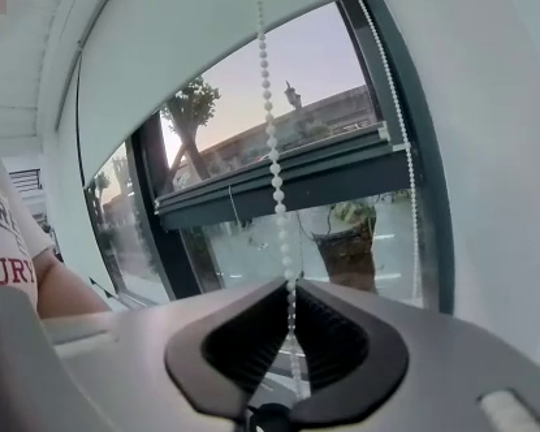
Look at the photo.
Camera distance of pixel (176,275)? That's 79.0 centimeters.
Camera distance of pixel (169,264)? That's 77.1 centimeters.
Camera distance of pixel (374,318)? That's 6.5 centimeters.
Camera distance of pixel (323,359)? That's 8.6 centimeters.
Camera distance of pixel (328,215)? That's 47.3 centimeters.
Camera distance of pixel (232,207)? That's 52.6 centimeters.
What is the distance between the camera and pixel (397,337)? 5.2 centimeters from the camera.
